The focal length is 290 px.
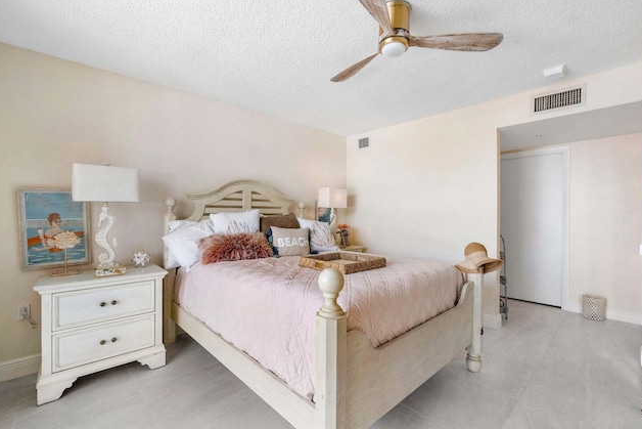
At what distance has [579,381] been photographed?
2.02 meters

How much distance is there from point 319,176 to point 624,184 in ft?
11.6

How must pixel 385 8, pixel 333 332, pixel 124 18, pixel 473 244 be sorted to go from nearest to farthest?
1. pixel 333 332
2. pixel 385 8
3. pixel 124 18
4. pixel 473 244

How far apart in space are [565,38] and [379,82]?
133cm

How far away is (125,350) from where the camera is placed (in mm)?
2102

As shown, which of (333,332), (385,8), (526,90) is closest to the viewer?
(333,332)

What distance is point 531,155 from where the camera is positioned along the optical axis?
3819mm

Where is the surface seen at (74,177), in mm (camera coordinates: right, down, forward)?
(-1739, -259, 2037)

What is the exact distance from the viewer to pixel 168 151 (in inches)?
110

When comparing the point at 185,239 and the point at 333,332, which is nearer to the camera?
the point at 333,332

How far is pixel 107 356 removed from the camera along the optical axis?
6.68 ft

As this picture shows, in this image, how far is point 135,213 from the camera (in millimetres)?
2619

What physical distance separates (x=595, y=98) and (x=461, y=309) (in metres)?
2.20

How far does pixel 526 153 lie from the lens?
12.6 ft

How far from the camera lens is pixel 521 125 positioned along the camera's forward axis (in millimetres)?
2913

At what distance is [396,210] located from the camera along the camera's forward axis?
3.95 metres

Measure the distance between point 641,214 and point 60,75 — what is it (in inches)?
222

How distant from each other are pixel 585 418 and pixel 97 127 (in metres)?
3.97

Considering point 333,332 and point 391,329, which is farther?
point 391,329

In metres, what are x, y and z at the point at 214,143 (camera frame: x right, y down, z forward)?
(-1.16, -0.76, 3.12)

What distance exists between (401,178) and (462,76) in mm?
1552

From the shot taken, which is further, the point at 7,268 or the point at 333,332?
the point at 7,268

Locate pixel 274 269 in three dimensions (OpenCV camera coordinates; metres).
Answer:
(-0.32, 0.38, 2.00)
